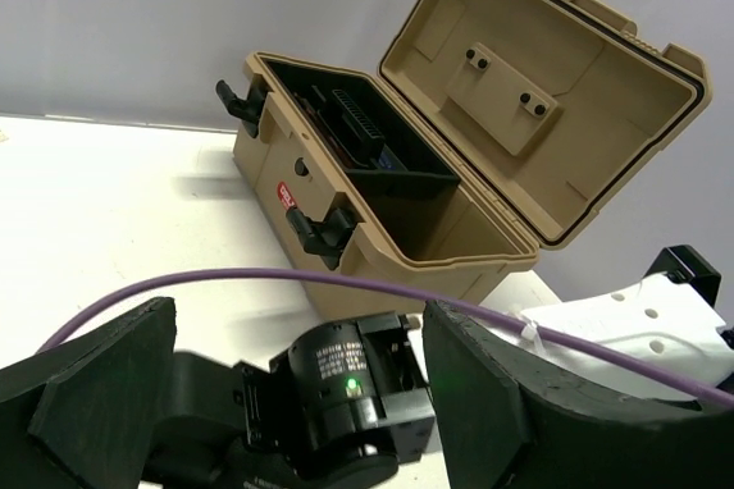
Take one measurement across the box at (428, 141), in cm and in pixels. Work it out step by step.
Real span: about 49.1 cm
Edge pixels: (274, 228), (634, 27)
Apparent span = sqrt((634 - 274)^2 + (228 - 27)^2) = 412 px
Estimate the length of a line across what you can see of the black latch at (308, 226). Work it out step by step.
Real span: about 7.0 cm
Edge pixels: (287, 217), (347, 243)
Apparent span = sqrt((347 - 287)^2 + (243 - 217)^2) = 65 px
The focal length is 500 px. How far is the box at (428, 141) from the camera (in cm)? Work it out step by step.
Distance = focal length * real span / apparent span = 500 * 49.1 / 412 = 59.6 cm
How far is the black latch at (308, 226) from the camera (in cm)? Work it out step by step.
Distance = focal length * real span / apparent span = 500 * 7.0 / 65 = 53.8 cm
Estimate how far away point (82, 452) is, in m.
0.09
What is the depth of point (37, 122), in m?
0.71
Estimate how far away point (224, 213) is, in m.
0.72
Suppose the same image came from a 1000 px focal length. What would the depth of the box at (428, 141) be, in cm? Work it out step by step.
Distance = focal length * real span / apparent span = 1000 * 49.1 / 412 = 119.2 cm
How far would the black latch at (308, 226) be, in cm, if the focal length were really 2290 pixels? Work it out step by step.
Distance = focal length * real span / apparent span = 2290 * 7.0 / 65 = 246.6 cm
